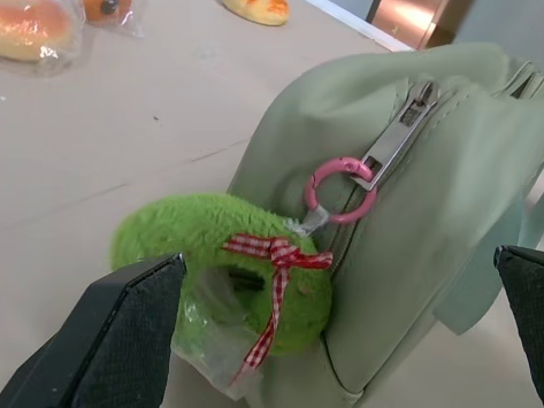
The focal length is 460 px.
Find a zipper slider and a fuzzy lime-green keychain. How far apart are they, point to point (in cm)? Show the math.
Zipper slider: pixel (397, 138), depth: about 14.9 cm
Fuzzy lime-green keychain: pixel (200, 226), depth: about 14.2 cm
Gap across the image: about 6.9 cm
Depth gap = 14.9 - 14.2 = 0.7 cm
Straight-line distance = sqrt(gap across the image^2 + depth gap^2) = sqrt(6.9^2 + 0.7^2) = 6.9 cm
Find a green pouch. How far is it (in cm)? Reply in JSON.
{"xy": [412, 263], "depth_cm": 13.9}
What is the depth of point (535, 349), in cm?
8.8
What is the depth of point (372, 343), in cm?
14.9
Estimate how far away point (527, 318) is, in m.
0.092
